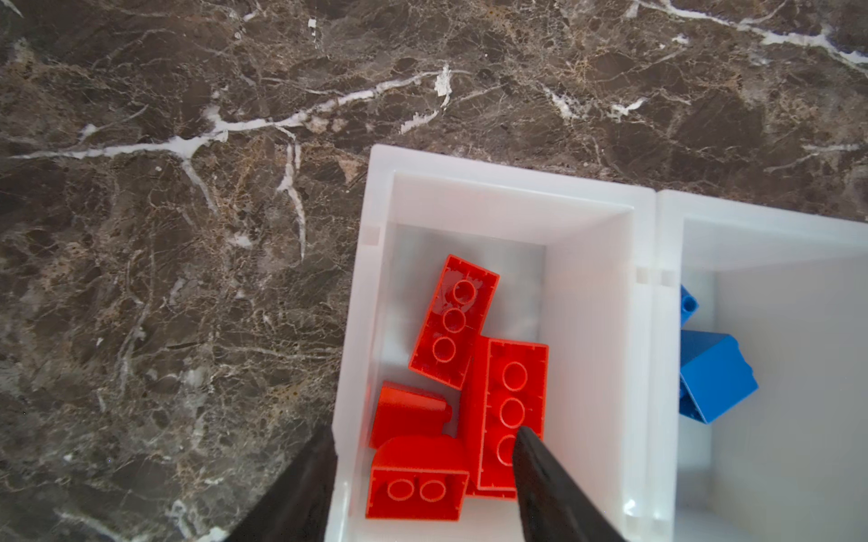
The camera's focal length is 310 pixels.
Input: From the camera's view, which side of the small blue plastic brick at 719,382 should you push, left or right, to slide it toward the red lego at 453,324?
Output: Right.
Input: If something is placed just left of the red lego at 453,324 in the picture, is it on the side of the red lego at 453,324 that faces the small blue plastic brick at 719,382?
Output: No.
